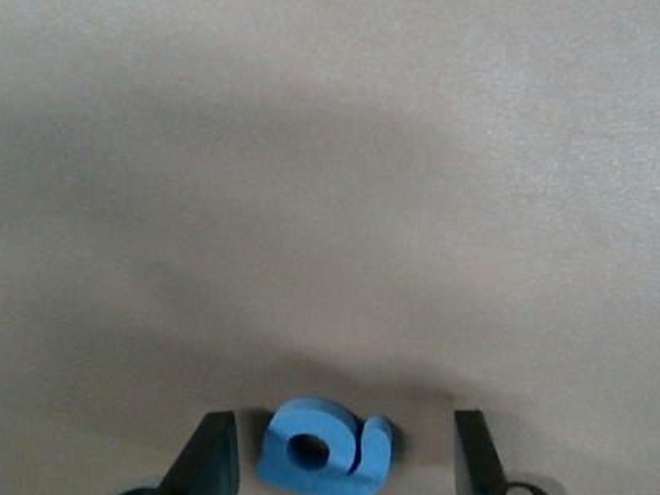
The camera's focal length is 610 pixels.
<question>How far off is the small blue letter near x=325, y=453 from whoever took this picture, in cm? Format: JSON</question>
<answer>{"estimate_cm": 16.4}</answer>
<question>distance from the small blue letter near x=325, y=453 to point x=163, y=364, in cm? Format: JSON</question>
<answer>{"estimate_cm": 4.8}</answer>
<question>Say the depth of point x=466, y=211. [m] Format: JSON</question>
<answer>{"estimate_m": 0.151}</answer>
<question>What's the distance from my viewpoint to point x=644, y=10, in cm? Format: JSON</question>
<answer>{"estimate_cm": 13.8}</answer>
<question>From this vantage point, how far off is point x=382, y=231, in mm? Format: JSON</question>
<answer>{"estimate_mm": 154}</answer>
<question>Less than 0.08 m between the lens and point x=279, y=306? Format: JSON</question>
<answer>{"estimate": false}</answer>
